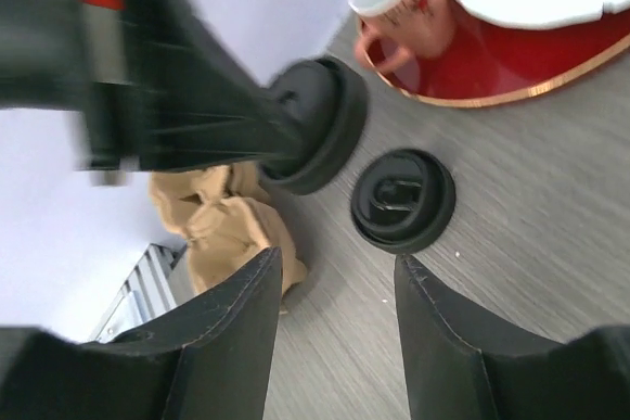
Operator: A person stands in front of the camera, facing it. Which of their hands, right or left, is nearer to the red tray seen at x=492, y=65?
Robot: left
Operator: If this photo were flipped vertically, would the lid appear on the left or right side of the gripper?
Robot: right
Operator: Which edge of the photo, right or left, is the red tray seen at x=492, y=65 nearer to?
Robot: right
